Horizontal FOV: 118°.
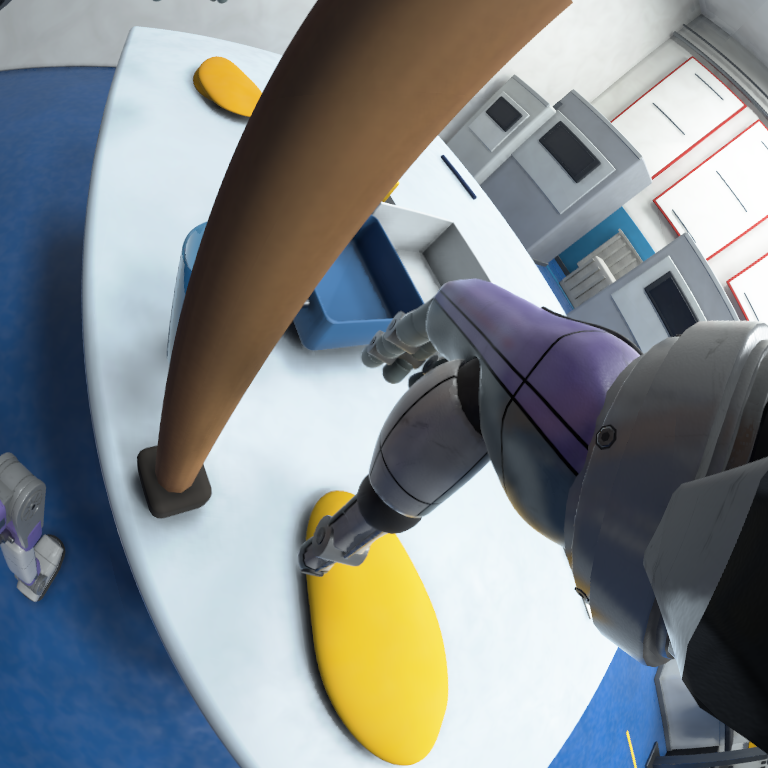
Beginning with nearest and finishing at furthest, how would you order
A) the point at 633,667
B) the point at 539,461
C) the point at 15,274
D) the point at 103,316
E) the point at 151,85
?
the point at 539,461, the point at 103,316, the point at 151,85, the point at 15,274, the point at 633,667

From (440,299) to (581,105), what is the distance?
148.62 inches

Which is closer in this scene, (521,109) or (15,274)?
(15,274)

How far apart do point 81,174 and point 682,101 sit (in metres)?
5.372

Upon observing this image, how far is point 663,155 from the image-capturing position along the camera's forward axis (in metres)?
2.776

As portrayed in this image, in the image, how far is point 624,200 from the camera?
2755 millimetres

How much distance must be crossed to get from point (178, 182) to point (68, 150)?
5.158 feet

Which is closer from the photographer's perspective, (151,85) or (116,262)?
(116,262)

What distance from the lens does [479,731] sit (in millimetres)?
254

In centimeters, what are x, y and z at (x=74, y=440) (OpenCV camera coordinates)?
(-82.1, 15.0, 74.1)

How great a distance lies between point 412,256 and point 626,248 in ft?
13.552

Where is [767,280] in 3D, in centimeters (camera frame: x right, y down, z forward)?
(393.1, -106.1, 224.8)

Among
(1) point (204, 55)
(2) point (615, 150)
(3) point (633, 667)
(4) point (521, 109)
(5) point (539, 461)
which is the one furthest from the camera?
(4) point (521, 109)

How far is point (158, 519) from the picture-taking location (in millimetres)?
213

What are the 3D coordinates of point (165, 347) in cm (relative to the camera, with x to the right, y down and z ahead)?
(-18.0, -3.0, 27.0)

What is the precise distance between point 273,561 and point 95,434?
0.540 feet

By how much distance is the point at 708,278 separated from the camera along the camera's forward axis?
2.028 metres

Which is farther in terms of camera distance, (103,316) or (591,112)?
(591,112)

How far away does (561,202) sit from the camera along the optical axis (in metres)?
2.770

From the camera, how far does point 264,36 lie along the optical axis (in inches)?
66.86

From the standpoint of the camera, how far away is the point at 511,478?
7.2cm

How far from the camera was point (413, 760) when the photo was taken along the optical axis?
0.193 meters

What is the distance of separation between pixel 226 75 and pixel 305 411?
0.633m
